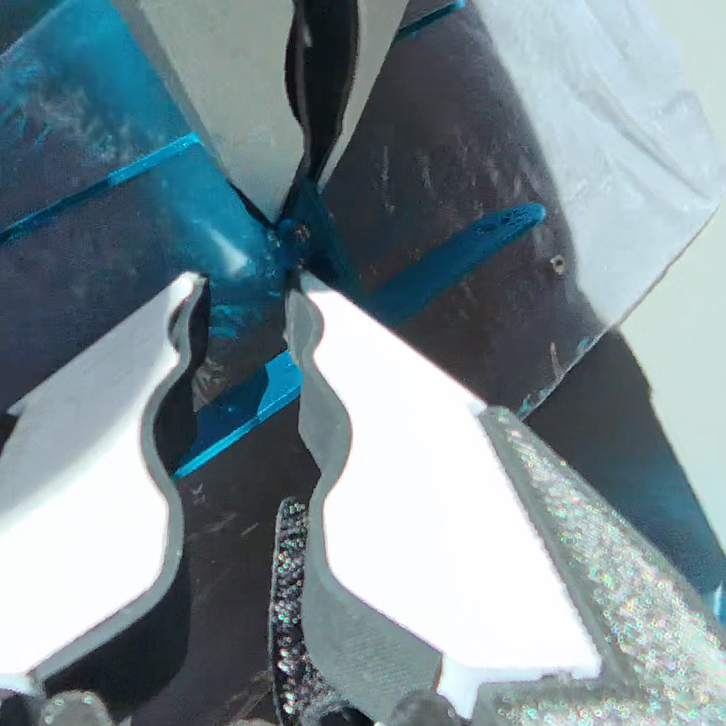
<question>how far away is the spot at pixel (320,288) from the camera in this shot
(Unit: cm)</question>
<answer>Looks like 12.3 cm.</answer>
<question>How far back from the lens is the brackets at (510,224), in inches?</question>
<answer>Roughly 7.2 in from the viewpoint.</answer>
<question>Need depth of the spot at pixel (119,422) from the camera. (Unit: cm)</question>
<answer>About 8.8 cm.</answer>
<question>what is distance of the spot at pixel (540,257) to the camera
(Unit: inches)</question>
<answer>8.8 in or so.</answer>
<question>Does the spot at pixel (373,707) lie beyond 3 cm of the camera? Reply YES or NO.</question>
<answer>YES</answer>
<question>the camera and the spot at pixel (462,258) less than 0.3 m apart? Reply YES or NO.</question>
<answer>YES</answer>
